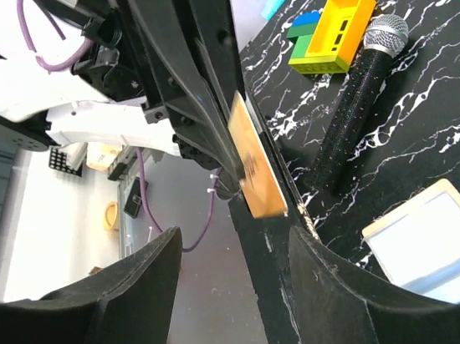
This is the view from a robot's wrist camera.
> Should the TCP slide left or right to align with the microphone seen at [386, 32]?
right
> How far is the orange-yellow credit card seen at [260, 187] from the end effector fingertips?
3.1cm
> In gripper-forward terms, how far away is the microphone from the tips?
30.6cm
